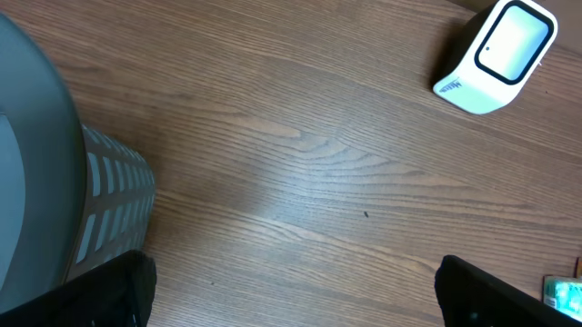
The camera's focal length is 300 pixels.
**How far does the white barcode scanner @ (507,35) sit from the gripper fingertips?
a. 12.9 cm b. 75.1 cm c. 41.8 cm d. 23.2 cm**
c

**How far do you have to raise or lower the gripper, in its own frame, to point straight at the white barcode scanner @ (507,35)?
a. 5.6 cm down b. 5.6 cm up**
b

